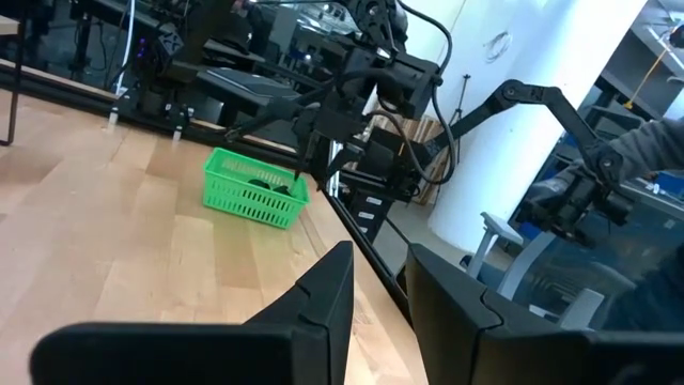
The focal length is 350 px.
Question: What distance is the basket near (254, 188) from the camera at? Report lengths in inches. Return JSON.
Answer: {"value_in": 19.6}

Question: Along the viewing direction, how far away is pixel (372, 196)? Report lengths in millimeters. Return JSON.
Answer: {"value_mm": 959}

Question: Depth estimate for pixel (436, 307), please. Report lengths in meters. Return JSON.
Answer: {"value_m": 0.079}

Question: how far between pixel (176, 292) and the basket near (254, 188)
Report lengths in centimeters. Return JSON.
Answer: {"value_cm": 20.4}

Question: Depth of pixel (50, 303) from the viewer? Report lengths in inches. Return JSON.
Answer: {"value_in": 10.3}

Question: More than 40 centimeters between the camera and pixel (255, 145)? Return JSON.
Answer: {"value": true}

